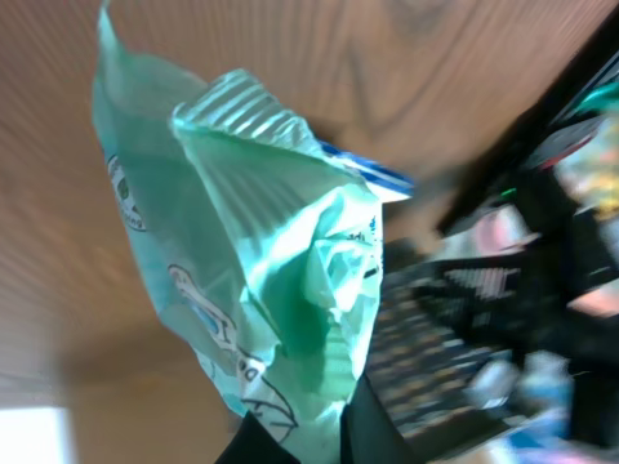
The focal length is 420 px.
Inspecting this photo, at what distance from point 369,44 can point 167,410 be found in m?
0.871

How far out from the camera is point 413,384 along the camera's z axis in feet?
1.716

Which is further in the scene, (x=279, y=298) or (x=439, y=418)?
(x=439, y=418)

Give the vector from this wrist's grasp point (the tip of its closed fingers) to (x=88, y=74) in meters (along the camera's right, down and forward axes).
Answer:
(-0.092, -0.101, 0.079)

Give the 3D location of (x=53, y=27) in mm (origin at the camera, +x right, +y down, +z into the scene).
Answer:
(-94, -75, 151)

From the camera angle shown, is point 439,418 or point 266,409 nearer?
point 266,409

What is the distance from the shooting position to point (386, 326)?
556 mm

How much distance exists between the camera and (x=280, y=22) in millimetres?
188

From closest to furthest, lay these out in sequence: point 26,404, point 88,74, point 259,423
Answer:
point 259,423
point 88,74
point 26,404

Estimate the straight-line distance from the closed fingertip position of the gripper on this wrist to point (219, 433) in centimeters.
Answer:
87.4

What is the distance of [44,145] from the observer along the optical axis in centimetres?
20.0

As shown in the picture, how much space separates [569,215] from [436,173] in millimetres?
136

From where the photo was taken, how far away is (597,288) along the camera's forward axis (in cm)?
39.5

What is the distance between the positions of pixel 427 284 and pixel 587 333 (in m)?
0.153

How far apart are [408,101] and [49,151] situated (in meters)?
0.219

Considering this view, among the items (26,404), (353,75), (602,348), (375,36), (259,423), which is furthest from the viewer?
(26,404)

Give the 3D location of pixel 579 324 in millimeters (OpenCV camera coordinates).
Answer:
(249, 85, 385)

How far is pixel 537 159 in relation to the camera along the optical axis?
42.3cm

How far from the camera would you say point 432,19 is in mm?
224

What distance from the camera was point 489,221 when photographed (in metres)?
0.617

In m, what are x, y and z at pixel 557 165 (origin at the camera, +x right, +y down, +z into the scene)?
(0.261, -0.070, 0.438)

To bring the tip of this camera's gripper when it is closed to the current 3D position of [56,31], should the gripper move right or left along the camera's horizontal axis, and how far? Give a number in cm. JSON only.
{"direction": "left", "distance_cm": 9.3}

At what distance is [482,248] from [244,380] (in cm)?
64.0

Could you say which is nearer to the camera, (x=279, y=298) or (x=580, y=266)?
(x=279, y=298)

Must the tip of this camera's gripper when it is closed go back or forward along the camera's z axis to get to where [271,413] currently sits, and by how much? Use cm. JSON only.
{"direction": "back", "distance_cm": 2.6}

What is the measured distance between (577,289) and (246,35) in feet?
1.239

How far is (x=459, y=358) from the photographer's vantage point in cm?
53.8
